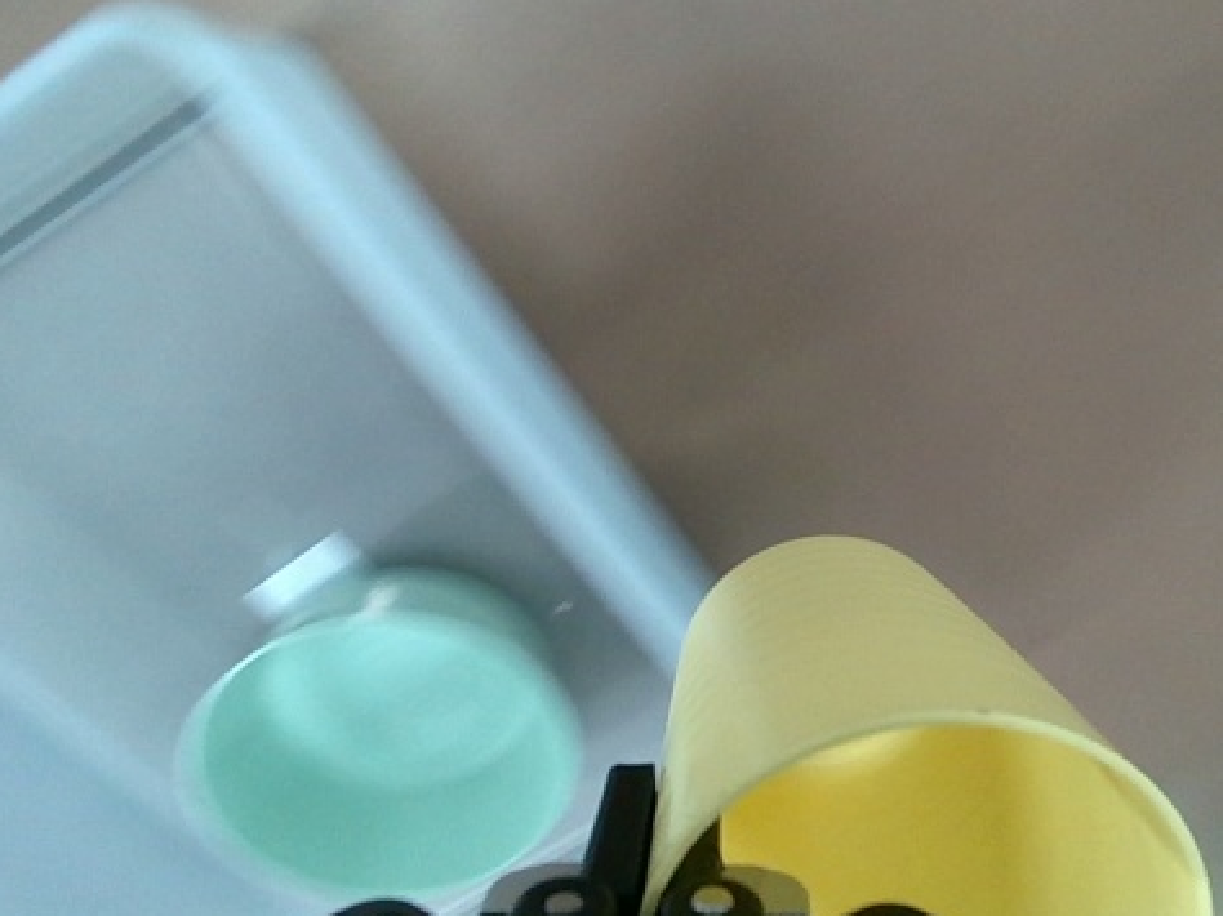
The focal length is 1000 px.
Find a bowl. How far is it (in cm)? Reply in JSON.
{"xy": [383, 752], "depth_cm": 37.7}
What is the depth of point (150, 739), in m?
0.361
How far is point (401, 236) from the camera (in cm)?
29.5
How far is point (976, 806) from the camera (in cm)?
18.0
